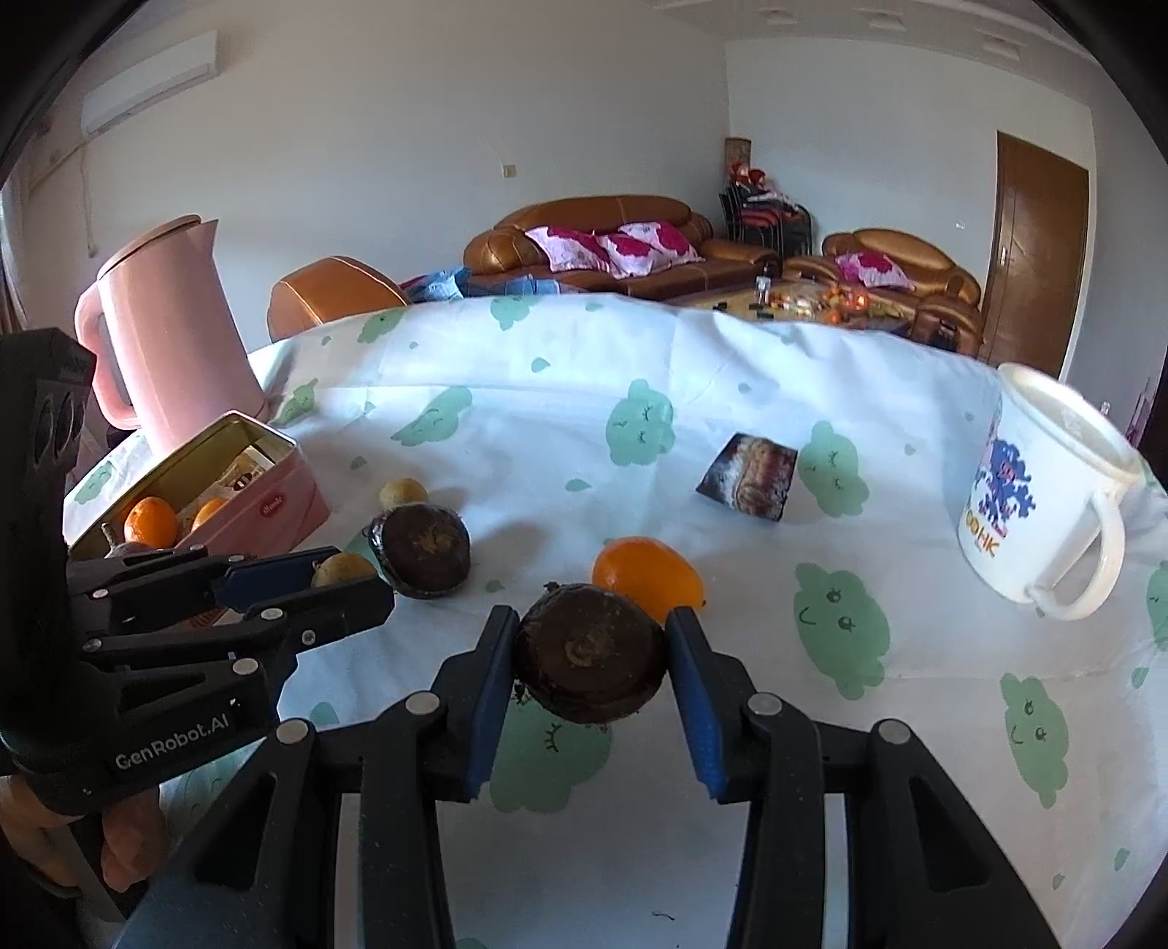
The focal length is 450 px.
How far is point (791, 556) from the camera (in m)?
0.19
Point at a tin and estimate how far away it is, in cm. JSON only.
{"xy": [285, 504], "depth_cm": 20.3}
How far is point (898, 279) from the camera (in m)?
2.26
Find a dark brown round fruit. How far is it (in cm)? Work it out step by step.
Location: (588, 658)
Edges: (520, 626), (660, 686)
Size in the image = √((660 - 520)² + (686 - 626)²) = 152 px
Actual size ≈ 3.7 cm
Distance = focal length × actual size / size in the image = 450 × 3.7 / 152 = 11.0 cm
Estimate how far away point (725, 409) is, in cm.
26.4
